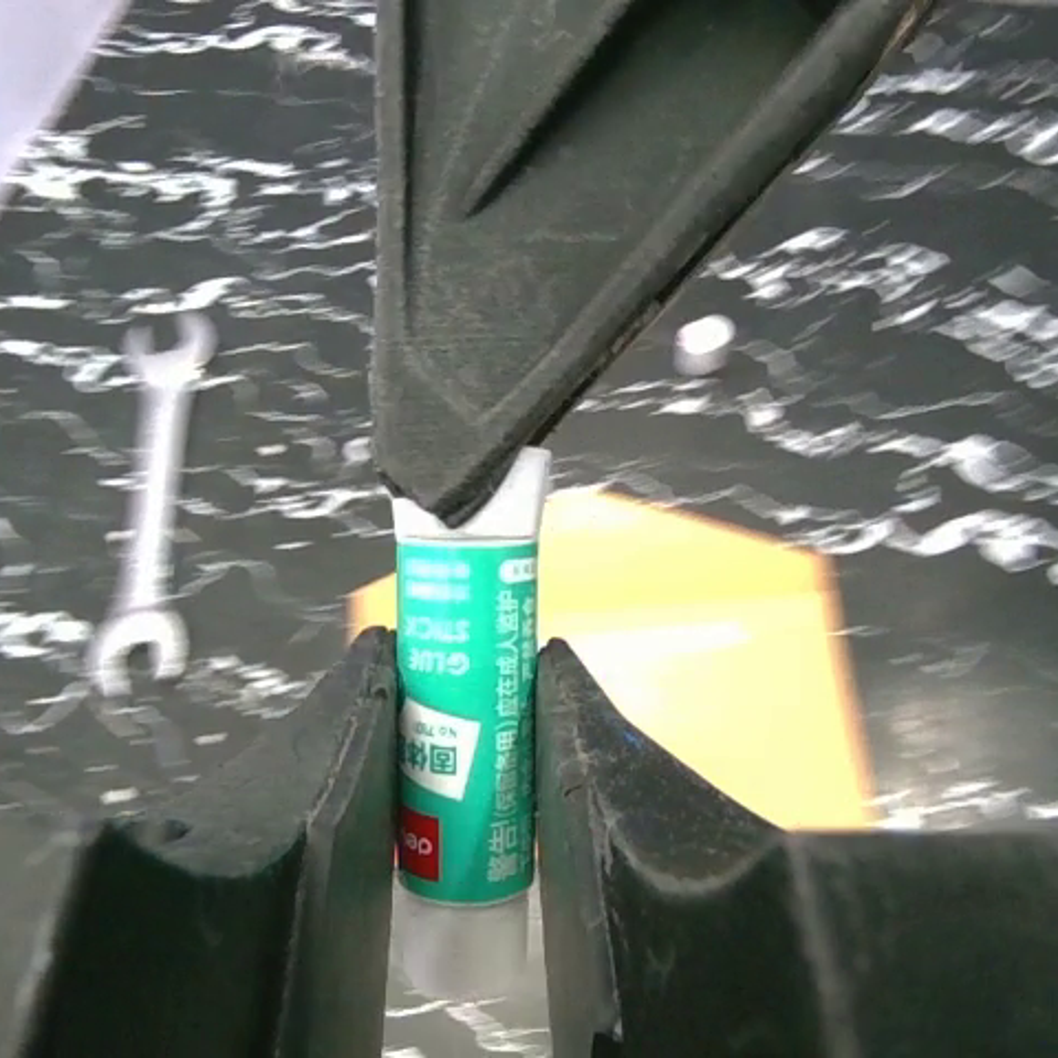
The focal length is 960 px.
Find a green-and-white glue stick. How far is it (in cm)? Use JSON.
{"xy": [463, 567], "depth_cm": 11.9}
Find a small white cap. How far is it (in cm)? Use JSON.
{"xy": [457, 942], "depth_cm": 12.7}
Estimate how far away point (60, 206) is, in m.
0.611
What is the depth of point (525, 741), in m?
0.126
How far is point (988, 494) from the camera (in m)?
0.450
